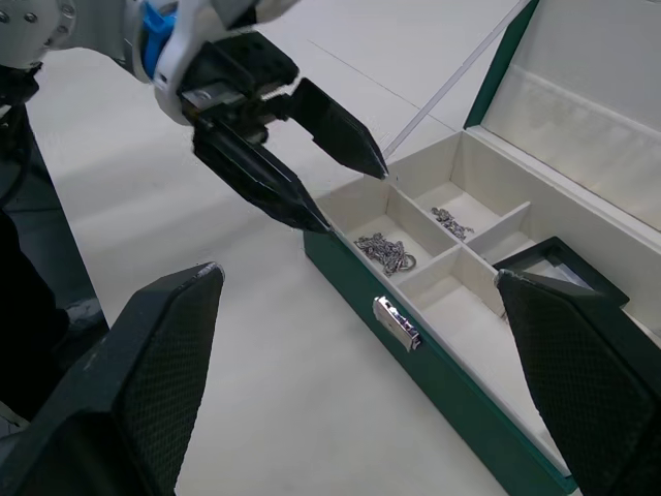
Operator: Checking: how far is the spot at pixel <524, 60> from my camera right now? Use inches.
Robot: ~12.6 inches
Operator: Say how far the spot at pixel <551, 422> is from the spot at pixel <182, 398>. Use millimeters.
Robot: ~73 millimeters
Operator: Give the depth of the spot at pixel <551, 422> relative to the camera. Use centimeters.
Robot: ~8.1 centimeters
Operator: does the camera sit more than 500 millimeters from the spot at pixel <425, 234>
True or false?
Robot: false
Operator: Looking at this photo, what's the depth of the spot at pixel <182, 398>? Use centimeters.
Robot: ~7.5 centimeters
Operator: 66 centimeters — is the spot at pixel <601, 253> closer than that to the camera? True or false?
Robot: true
